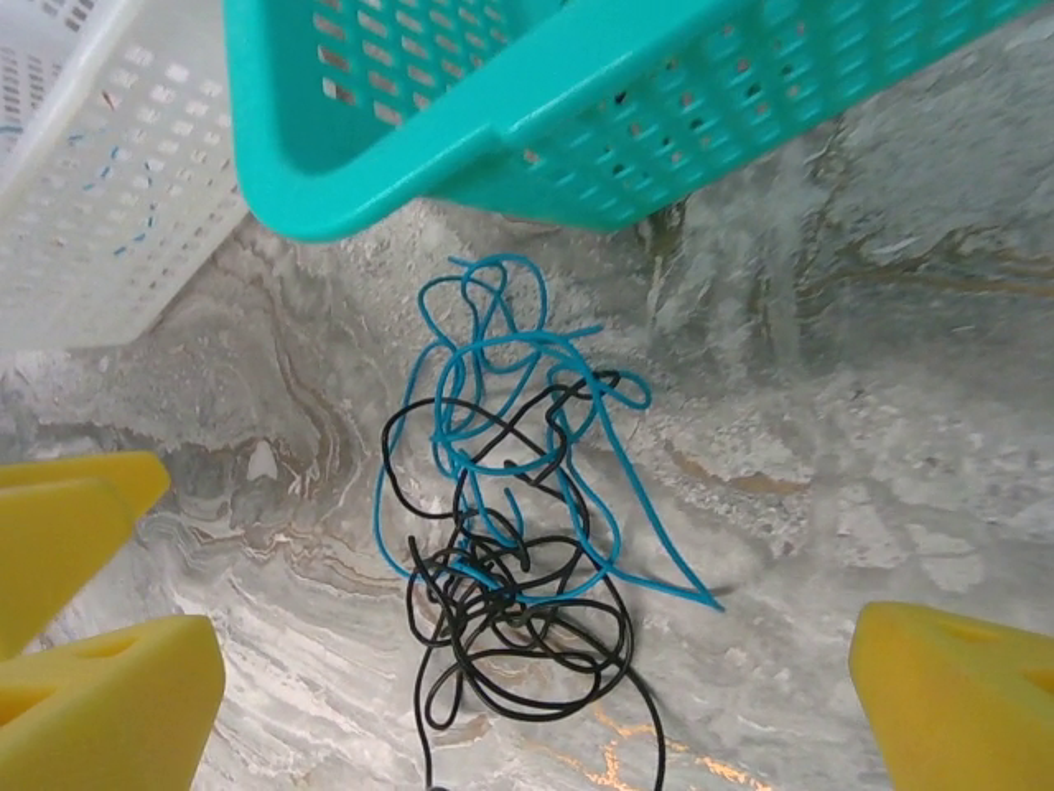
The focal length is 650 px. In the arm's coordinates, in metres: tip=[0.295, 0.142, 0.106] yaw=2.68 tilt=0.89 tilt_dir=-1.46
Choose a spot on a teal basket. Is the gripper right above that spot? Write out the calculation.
Teal basket: pixel (580, 147)
Going straight down, the gripper lands at: (730, 607)
Error right in the image ≈ 0.000 m
Error up in the image ≈ 0.096 m
Image right, in the arm's axes = (cos(yaw), sin(yaw)) = (cos(2.68), sin(2.68)) = (-0.895, 0.445)
Image up, in the arm's axes = (-sin(yaw), cos(yaw)) = (-0.445, -0.895)
Move = error right × image right + error up × image up = 0.000 × (-0.895, 0.445) + 0.096 × (-0.445, -0.895) = (-0.043, -0.086) m
Target = tip + move = (0.295, 0.142) + (-0.043, -0.086) = (0.252, 0.056) m
Distance to move = √((-0.043)² + (-0.086)²) = 0.096 m
Lined up (within 0.02 m)? 0.096 ≥ 0.02, so no
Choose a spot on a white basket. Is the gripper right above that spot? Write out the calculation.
White basket: pixel (119, 188)
Going straight down, the gripper lands at: (730, 607)
Error right in the image ≈ -0.203 m
Error up in the image ≈ 0.161 m
Image right, in the arm's axes = (cos(yaw), sin(yaw)) = (cos(2.68), sin(2.68)) = (-0.895, 0.445)
Image up, in the arm's axes = (-sin(yaw), cos(yaw)) = (-0.445, -0.895)
Move = error right × image right + error up × image up = -0.203 × (-0.895, 0.445) + 0.161 × (-0.445, -0.895) = (0.110, -0.234) m
Target = tip + move = (0.295, 0.142) + (0.110, -0.234) = (0.405, -0.092) m
Distance to move = √(0.110² + (-0.234)²) = 0.259 m
Lined up (within 0.02 m)? 0.259 ≥ 0.02, so no
